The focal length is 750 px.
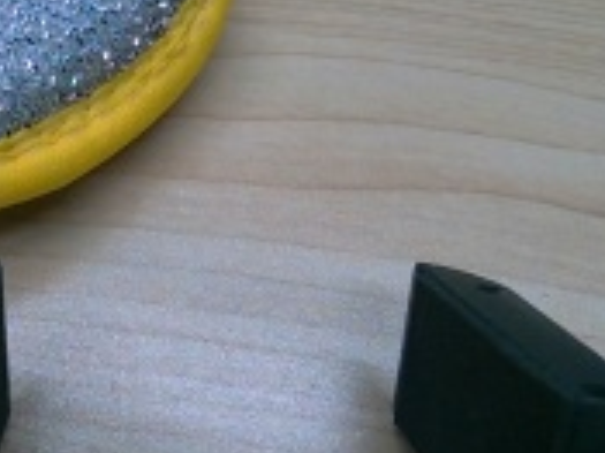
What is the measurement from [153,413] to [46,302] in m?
0.025

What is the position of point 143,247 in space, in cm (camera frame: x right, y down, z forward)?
(-2.6, 0.3, 12.0)

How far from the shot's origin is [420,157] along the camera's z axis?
141mm

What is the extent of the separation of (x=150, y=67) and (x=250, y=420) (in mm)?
56

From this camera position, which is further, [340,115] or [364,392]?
[340,115]

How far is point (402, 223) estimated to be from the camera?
0.132 m

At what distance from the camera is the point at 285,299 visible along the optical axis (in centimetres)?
12.0

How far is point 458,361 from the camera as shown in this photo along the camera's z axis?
0.283 ft

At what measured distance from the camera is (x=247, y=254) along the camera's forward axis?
123 millimetres

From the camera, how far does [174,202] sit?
12.6cm

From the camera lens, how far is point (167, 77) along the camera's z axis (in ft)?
0.391

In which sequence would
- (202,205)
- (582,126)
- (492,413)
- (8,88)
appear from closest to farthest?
(492,413), (8,88), (202,205), (582,126)

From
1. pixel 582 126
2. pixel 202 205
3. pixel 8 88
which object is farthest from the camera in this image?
pixel 582 126

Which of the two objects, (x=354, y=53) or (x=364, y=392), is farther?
(x=354, y=53)

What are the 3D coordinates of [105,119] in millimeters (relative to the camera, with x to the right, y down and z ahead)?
(-30, -16, 112)

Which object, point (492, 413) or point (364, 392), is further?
point (364, 392)

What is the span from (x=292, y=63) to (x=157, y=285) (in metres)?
0.054

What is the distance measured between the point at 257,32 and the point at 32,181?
0.063 metres

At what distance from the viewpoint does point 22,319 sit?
0.359 feet

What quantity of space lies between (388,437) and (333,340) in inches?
0.65

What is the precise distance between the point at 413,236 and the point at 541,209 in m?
0.024

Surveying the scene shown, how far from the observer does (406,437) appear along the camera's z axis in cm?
11.1

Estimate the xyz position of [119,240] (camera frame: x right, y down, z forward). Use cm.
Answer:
(-3.0, 0.2, 12.0)
